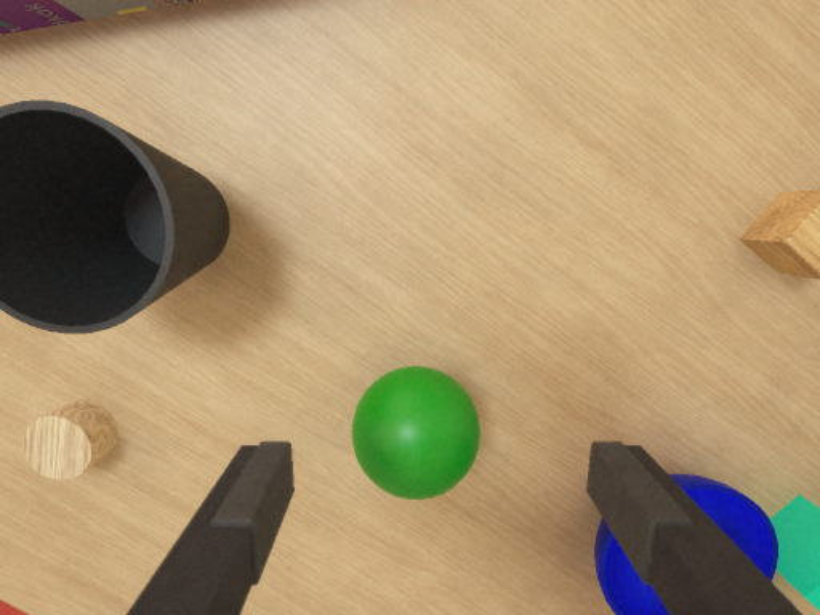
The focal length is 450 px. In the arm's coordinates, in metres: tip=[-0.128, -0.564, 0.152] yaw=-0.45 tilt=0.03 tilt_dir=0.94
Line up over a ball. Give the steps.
Ball: at (415, 433)
Going straight down, the gripper lands at: (423, 342)
Error right in the picture ~ -0.006 m
Error up in the picture ~ -0.024 m
Picture right, in the arm's axes = (cos(yaw), sin(yaw)) = (cos(-0.45), sin(-0.45)) = (0.900, -0.435)
Picture up, in the arm's axes = (-sin(yaw), cos(yaw)) = (0.435, 0.900)
Move = error right * picture right + error up * picture up = -0.006 * (0.900, -0.435) + (-0.024) * (0.435, 0.900) = (-0.016, -0.019) m
New position = tip + move = (-0.128, -0.564) + (-0.016, -0.019) = (-0.144, -0.583) m
Distance to move = sqrt((-0.016)**2 + (-0.019)**2) = 0.025 m
Lined up already (within 0.02 m)? 0.025 >= 0.02, so no
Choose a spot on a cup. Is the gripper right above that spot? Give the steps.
Cup: at (95, 220)
Going straight down, the gripper lands at: (423, 342)
Error right in the picture ~ -0.164 m
Error up in the picture ~ 0.070 m
Picture right, in the arm's axes = (cos(yaw), sin(yaw)) = (cos(-0.45), sin(-0.45)) = (0.900, -0.435)
Picture up, in the arm's axes = (-sin(yaw), cos(yaw)) = (0.435, 0.900)
Move = error right * picture right + error up * picture up = -0.164 * (0.900, -0.435) + 0.070 * (0.435, 0.900) = (-0.117, 0.134) m
New position = tip + move = (-0.128, -0.564) + (-0.117, 0.134) = (-0.245, -0.430) m
Distance to move = sqrt((-0.117)**2 + 0.134**2) = 0.178 m
Lined up (within 0.02 m)? 0.178 >= 0.02, so no
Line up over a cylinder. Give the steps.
Cylinder: at (69, 439)
Going straight down, the gripper lands at: (423, 342)
Error right in the picture ~ -0.193 m
Error up in the picture ~ -0.048 m
Picture right, in the arm's axes = (cos(yaw), sin(yaw)) = (cos(-0.45), sin(-0.45)) = (0.900, -0.435)
Picture up, in the arm's axes = (-sin(yaw), cos(yaw)) = (0.435, 0.900)
Move = error right * picture right + error up * picture up = -0.193 * (0.900, -0.435) + (-0.048) * (0.435, 0.900) = (-0.195, 0.041) m
New position = tip + move = (-0.128, -0.564) + (-0.195, 0.041) = (-0.323, -0.523) m
Distance to move = sqrt((-0.195)**2 + 0.041**2) = 0.199 m
Lined up already (within 0.02 m)? 0.199 >= 0.02, so no
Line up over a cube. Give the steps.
Cube: at (788, 234)
Going straight down, the gripper lands at: (423, 342)
Error right in the picture ~ 0.177 m
Error up in the picture ~ 0.063 m
Picture right, in the arm's axes = (cos(yaw), sin(yaw)) = (cos(-0.45), sin(-0.45)) = (0.900, -0.435)
Picture up, in the arm's axes = (-sin(yaw), cos(yaw)) = (0.435, 0.900)
Move = error right * picture right + error up * picture up = 0.177 * (0.900, -0.435) + 0.063 * (0.435, 0.900) = (0.187, -0.020) m
New position = tip + move = (-0.128, -0.564) + (0.187, -0.020) = (0.059, -0.584) m
Distance to move = sqrt(0.187**2 + (-0.020)**2) = 0.188 m
Lined up already (within 0.02 m)? 0.188 >= 0.02, so no
